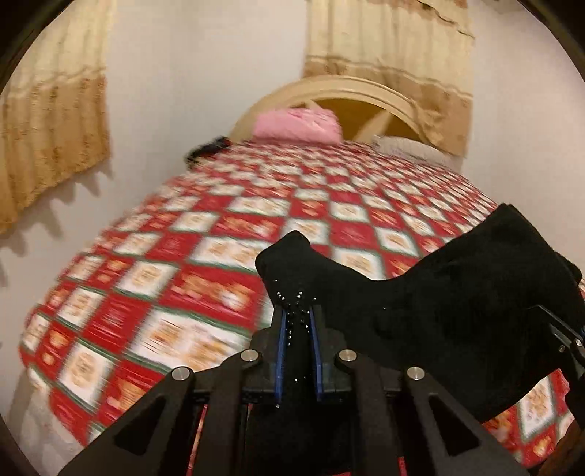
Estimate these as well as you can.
(1) The surface at x=185, y=73 is how far from the camera? Roughly is fine. Don't use digits.
Solution: One hundred thirty-five centimetres.
(2) Where along the depth axis is the cream headboard at x=351, y=92, counting from the camera? Roughly is fine. Don't use digits.
Solution: One hundred thirty-five centimetres.
(3) Find a pale pillow and give the pixel.
Solution: x=410, y=148
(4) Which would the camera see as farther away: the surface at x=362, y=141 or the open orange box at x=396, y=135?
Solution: No open orange box in this image.
(5) From where the camera stands, is the surface at x=372, y=369 or the surface at x=148, y=170 closer?
Solution: The surface at x=372, y=369.
